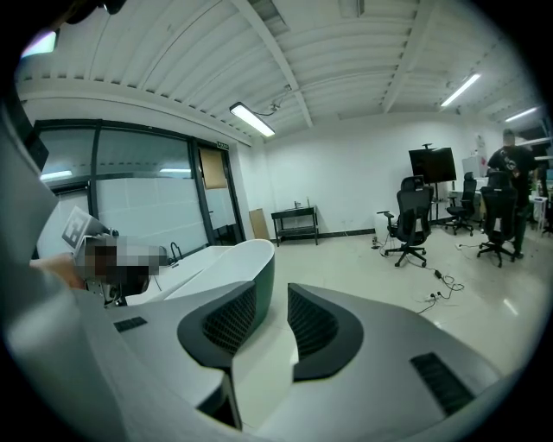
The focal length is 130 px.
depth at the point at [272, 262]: 4.2 feet
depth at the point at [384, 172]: 7.9 feet
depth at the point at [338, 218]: 10.1 feet
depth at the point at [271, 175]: 11.6 feet
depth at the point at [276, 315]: 4.0 feet
